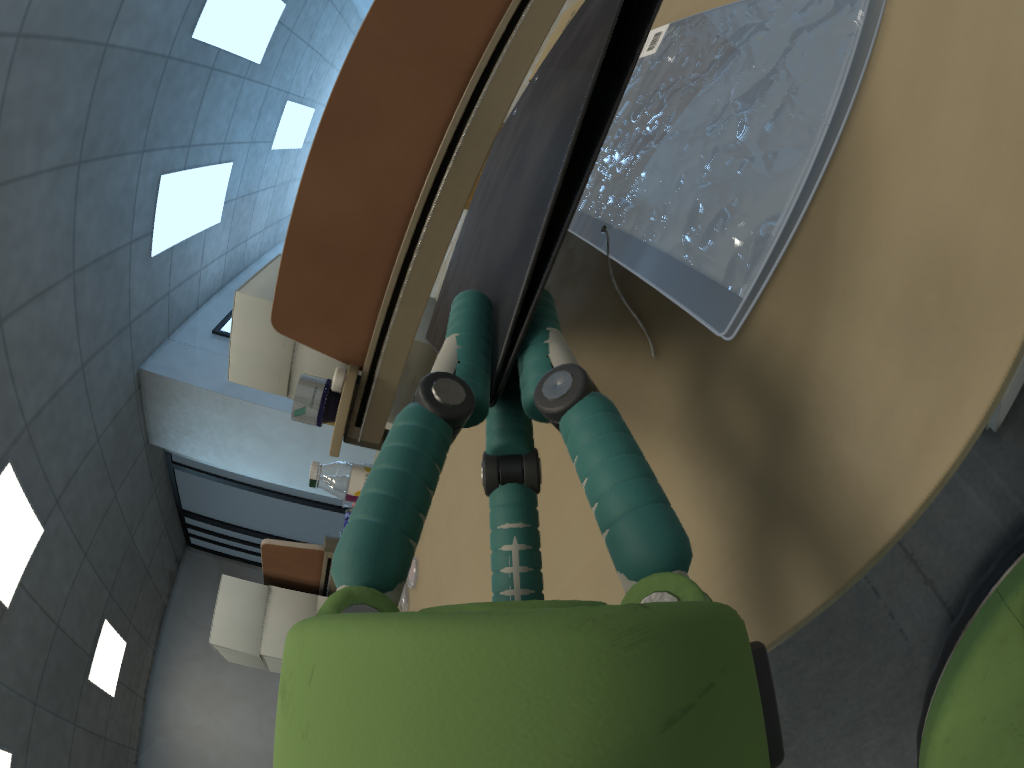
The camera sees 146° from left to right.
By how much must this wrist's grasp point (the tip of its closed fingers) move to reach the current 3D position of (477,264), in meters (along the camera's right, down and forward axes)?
(-0.015, -0.045, 0.068)

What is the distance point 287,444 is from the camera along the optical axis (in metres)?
2.842

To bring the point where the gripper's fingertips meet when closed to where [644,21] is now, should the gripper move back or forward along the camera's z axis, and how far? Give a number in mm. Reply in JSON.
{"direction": "back", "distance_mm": 24}

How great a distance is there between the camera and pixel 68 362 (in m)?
1.282

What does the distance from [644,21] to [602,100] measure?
4.5 cm

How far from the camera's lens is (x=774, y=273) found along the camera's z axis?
15.2cm

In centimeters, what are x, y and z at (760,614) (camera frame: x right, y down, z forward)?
(9.6, 8.9, 11.7)

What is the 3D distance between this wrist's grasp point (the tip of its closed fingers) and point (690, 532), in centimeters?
12.4

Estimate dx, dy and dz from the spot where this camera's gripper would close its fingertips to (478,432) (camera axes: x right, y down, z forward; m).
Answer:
(-0.036, 0.071, 0.332)

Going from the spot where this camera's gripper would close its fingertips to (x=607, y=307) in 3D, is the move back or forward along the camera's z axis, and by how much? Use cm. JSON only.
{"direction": "forward", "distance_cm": 14.9}

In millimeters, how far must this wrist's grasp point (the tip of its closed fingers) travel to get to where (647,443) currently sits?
120

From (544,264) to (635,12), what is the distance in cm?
14.6

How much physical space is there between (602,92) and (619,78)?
15 millimetres

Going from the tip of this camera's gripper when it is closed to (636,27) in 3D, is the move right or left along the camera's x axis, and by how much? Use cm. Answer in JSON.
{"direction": "right", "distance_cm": 5.3}

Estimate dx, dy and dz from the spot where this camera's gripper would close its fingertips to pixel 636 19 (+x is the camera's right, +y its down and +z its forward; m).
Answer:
(0.056, -0.141, -0.013)

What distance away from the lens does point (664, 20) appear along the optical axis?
275mm

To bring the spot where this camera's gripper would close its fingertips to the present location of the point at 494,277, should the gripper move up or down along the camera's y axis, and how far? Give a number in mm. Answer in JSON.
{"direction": "up", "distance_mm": 24}

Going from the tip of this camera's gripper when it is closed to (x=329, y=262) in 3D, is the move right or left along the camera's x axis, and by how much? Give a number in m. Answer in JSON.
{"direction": "left", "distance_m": 0.274}

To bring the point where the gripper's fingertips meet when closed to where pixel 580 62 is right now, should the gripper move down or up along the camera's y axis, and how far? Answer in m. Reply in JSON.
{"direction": "up", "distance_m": 0.109}

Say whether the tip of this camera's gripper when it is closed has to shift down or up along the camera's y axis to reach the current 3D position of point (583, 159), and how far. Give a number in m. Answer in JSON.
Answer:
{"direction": "up", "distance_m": 0.055}
